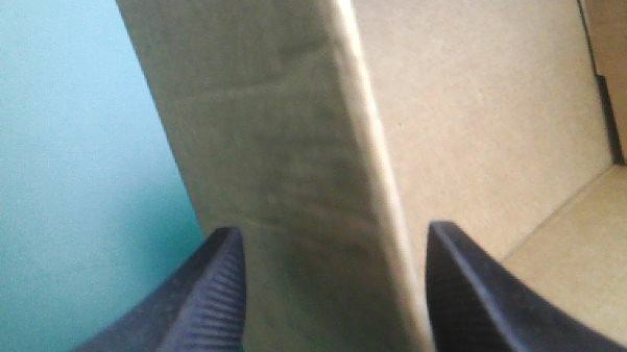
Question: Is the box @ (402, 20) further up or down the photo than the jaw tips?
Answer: up

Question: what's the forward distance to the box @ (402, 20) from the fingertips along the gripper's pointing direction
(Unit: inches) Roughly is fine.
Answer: 5in

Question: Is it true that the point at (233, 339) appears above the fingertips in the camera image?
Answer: no

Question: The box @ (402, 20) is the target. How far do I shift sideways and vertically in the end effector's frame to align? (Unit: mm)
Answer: 31mm right and 36mm up

